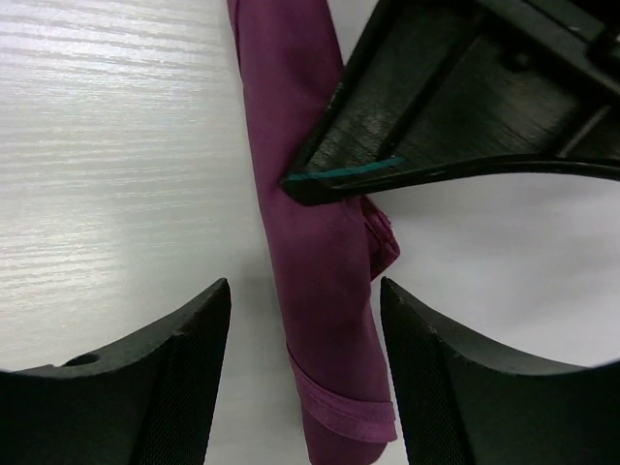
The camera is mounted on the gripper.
distance from camera to the point at column 517, row 210? Roughly is fine. Use a full sentence. Answer: The distance from the camera to the point at column 517, row 210 is 8 inches.
distance from camera to the napkin near column 314, row 242? Roughly is fine. Use a full sentence. Answer: The distance from the camera to the napkin near column 314, row 242 is 6 inches.
distance from camera to the point at column 263, row 306? Roughly is fine. Use a full sentence. Answer: The distance from the camera to the point at column 263, row 306 is 7 inches.
distance from camera to the point at column 442, row 247? Roughly is fine. Use a full sentence. Answer: The distance from the camera to the point at column 442, row 247 is 7 inches.
